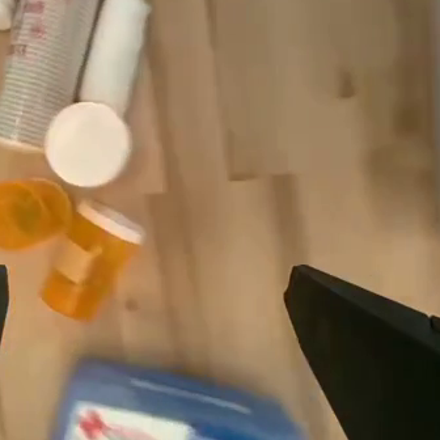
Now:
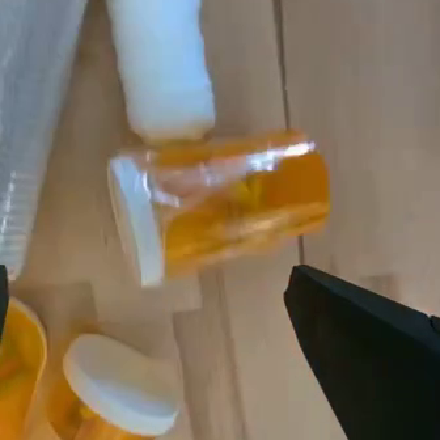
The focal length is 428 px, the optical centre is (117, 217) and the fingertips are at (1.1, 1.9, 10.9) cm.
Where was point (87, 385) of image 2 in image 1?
[92, 212]
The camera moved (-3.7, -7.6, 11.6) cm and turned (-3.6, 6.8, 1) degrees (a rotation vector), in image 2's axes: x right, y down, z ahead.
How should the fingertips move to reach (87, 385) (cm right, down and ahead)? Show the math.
Match in image 1: (92, 212)
Lens distortion: small
With the camera's turn undone = (92, 212) rotated by (3.6, -6.8, -1) degrees = (40, 186)
Parallax in y = 186 − 385 = -199 px
Pixels from centre = 186 − 217 = -31 px
Depth = (focal length × move down − pixels from centre × move ahead) ÷ parallax = (428 × (-7.6) − (-31) × 11.6) ÷ (-199) = (-3252.8 − (-359.6)) ÷ (-199) = -2893.2 ÷ (-199) = 14.5 cm
Right of the camera = (x − centre x) × depth ÷ focal length = (87 − 117) × 14.5 ÷ 428 = -1.0 cm
Down from the camera = (y − centre y) × depth ÷ focal length = (385 − 217) × 14.5 ÷ 428 = 5.7 cm
From the fingertips = (right, down, depth) − fingertips = (-1.0, 5.7, 14.5) − (1.1, 1.9, 10.9) = (-2.1, 3.8, 3.6) cm
Between the fingers? no
